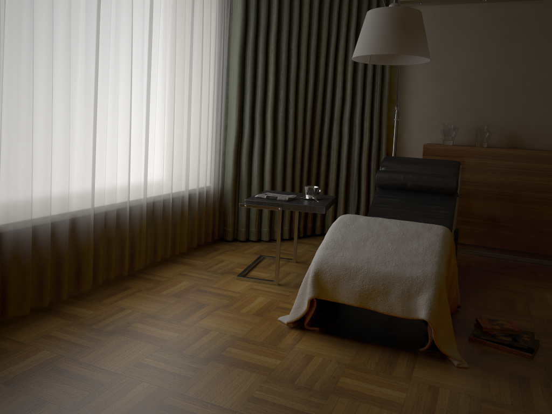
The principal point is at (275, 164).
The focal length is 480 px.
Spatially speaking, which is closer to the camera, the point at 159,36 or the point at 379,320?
the point at 379,320

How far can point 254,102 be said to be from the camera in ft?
13.0

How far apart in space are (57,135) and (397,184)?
7.38 ft

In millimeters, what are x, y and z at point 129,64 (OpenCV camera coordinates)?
(-862, -584, 2803)

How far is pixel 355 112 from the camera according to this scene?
4.32 meters

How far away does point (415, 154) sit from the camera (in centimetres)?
454

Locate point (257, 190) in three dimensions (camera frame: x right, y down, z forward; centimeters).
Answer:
(-15, 22, 398)

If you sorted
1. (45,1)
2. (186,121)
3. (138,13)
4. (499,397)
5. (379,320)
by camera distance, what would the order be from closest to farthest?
(499,397) < (45,1) < (379,320) < (138,13) < (186,121)

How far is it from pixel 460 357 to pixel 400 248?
0.53 m

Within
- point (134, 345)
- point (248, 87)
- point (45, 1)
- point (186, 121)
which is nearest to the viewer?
point (134, 345)

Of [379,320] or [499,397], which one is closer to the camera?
[499,397]

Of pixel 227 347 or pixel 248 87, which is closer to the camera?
pixel 227 347

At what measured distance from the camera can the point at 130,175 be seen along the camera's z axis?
2868 millimetres

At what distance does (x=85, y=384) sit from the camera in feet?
5.84

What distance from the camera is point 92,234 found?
104 inches

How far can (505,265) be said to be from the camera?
3.70m

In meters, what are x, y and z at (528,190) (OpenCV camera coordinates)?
(2.00, 0.21, 3.78)

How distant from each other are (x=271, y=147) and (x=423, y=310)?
2.18m

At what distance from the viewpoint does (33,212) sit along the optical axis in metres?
2.31

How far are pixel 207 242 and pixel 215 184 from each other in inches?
19.4

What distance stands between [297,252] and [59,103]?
7.00 feet

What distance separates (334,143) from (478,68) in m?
1.46

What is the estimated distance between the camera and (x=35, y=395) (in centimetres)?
170
